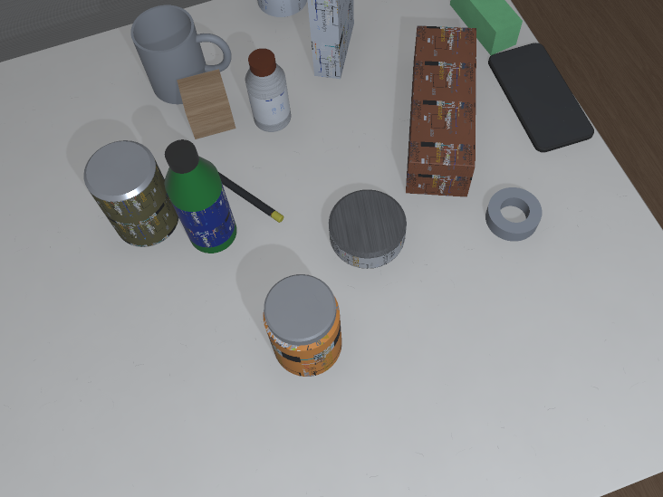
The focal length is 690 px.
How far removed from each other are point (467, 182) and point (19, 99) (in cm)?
58.0

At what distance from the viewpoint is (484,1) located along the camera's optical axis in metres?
0.878

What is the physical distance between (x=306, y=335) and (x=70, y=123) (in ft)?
1.517

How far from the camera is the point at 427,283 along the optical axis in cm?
75.2

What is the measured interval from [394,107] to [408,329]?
293 mm

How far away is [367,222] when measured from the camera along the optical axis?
0.749m

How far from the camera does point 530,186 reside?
0.802 metres

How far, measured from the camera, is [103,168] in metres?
0.703

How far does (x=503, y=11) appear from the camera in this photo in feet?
2.850

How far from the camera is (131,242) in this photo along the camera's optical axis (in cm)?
77.4

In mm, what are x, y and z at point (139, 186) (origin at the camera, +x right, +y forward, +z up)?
(-193, 692, 62)

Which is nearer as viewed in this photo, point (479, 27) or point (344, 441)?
point (344, 441)

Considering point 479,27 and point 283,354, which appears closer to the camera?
point 283,354

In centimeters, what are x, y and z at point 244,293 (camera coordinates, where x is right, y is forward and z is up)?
(-9.6, 75.5, -5.0)

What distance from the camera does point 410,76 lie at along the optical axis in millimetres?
881

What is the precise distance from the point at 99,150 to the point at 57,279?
162mm

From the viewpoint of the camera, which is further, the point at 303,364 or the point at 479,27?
the point at 479,27

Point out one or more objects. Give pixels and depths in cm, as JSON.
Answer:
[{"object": "box", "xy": [443, 112], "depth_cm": 77.3}, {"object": "cube", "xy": [206, 104], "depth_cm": 80.8}, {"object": "can", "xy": [367, 228], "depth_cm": 74.5}]
